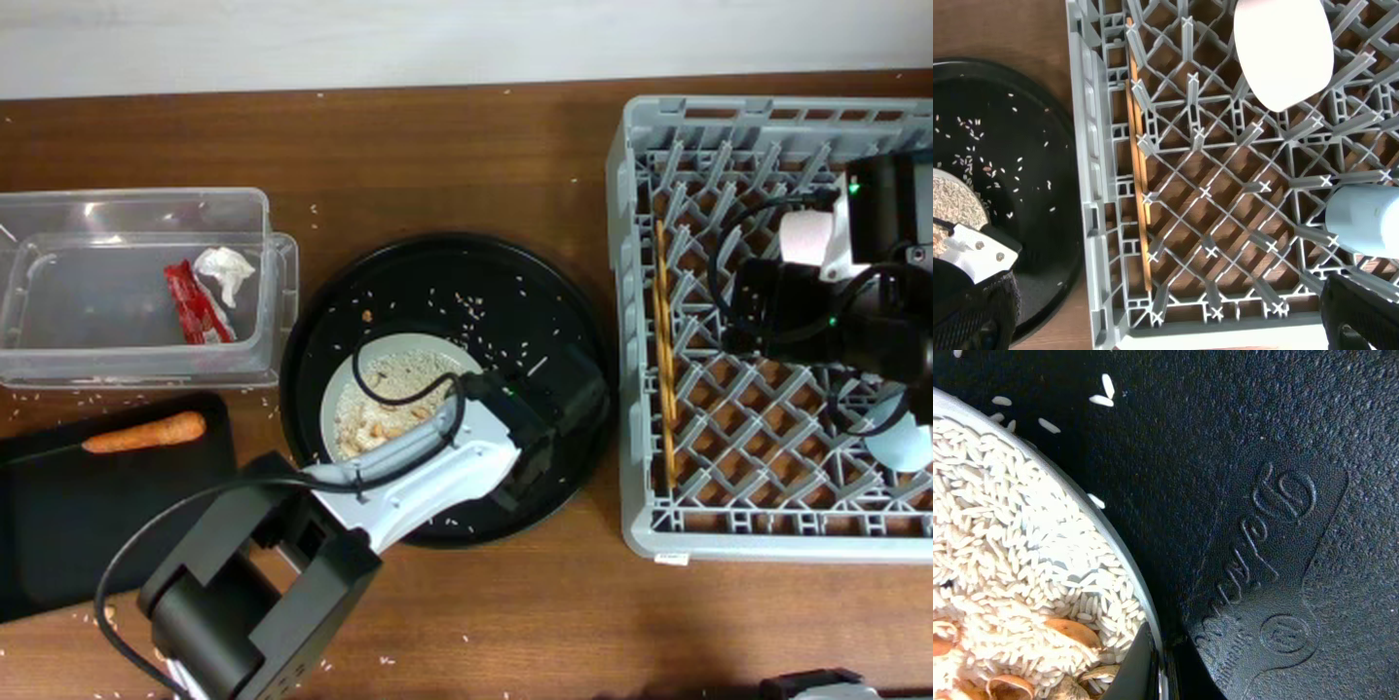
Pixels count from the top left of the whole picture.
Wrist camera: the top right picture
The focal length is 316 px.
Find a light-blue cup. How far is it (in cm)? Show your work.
Position in the image: (1387, 222)
Opposite edges: (1385, 257), (1392, 186)
Apparent span = √((1392 − 1385)² + (257 − 186)²) = 71 px
Actual span ≈ 6.2 cm
Depth = focal length × actual span / apparent span = 316 × 6.2 / 71 = 27.6 cm
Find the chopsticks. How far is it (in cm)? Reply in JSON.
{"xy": [1140, 175], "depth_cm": 36.6}
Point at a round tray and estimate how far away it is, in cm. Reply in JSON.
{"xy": [993, 146], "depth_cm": 39.4}
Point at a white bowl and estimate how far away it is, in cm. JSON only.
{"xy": [1282, 49], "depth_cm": 27.2}
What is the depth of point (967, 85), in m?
0.401
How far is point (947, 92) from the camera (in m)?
0.402
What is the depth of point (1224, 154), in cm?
36.7
